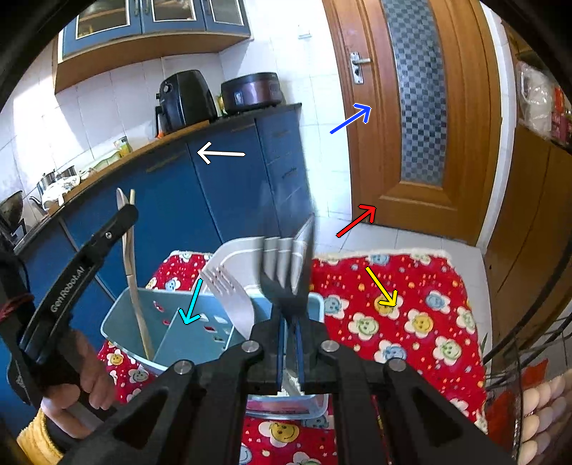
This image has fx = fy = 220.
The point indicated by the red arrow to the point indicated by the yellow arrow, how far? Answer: 1110 millimetres
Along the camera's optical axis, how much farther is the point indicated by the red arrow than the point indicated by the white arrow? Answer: 589 millimetres
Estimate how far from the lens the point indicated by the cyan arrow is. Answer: 177 millimetres
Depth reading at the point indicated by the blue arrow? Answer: 893 millimetres
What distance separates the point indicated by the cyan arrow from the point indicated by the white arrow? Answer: 660 millimetres
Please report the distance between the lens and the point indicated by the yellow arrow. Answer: 259 millimetres
